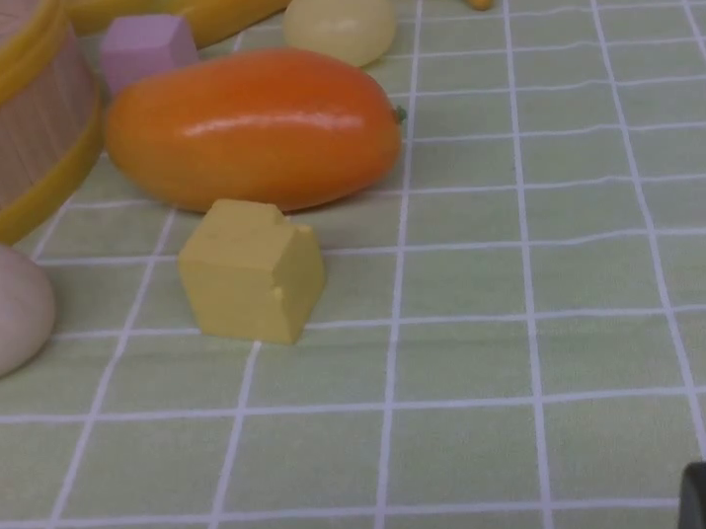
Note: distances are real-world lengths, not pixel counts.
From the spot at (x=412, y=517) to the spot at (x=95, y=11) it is 37.3 centimetres.
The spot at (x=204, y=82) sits 36.3 centimetres from the camera.
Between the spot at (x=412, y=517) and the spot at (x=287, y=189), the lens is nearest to the spot at (x=412, y=517).
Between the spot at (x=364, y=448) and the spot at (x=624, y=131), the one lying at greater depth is the spot at (x=624, y=131).
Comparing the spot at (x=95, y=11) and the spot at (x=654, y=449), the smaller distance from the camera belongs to the spot at (x=654, y=449).
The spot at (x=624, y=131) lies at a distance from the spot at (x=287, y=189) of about 15.2 centimetres.
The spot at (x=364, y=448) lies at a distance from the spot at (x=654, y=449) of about 9.0 centimetres.
